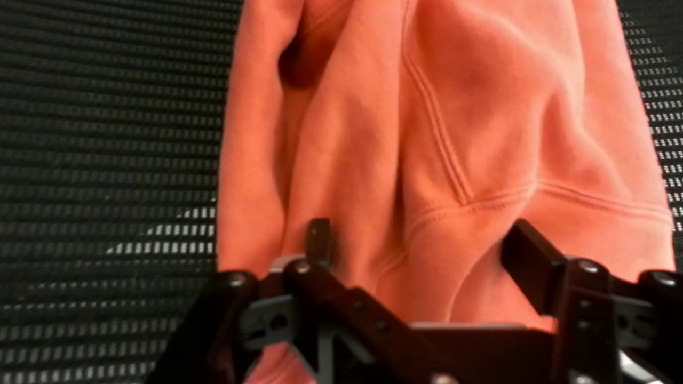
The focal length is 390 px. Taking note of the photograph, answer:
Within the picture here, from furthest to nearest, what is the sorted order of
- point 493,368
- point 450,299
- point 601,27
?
point 601,27 → point 450,299 → point 493,368

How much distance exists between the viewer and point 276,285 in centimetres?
11.7

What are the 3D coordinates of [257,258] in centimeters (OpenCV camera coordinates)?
(-3.3, 2.4, 14.6)

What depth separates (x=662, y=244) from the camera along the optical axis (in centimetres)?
15.8

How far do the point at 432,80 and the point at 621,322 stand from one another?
0.330 ft

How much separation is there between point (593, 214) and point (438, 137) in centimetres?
7.1

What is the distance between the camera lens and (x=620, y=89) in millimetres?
175

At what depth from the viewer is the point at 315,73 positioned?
16.5 centimetres

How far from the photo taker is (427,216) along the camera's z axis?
14.1 centimetres

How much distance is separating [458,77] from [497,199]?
0.158ft

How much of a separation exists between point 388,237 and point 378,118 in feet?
0.148

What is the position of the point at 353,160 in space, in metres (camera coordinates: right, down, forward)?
(0.003, -0.012, 0.147)

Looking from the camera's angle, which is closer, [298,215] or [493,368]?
[493,368]

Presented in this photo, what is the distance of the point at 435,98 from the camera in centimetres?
15.0

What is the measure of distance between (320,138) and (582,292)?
9.6cm

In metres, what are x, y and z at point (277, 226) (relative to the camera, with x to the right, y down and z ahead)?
(-0.026, 0.013, 0.151)

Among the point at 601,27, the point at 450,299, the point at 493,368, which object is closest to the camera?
the point at 493,368

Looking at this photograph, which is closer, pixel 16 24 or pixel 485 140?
pixel 485 140

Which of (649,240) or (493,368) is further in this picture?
(649,240)

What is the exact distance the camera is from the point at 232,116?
0.151 meters

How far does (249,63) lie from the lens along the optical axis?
0.495 feet

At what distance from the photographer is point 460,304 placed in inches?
5.85

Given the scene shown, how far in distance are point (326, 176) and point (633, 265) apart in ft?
0.417
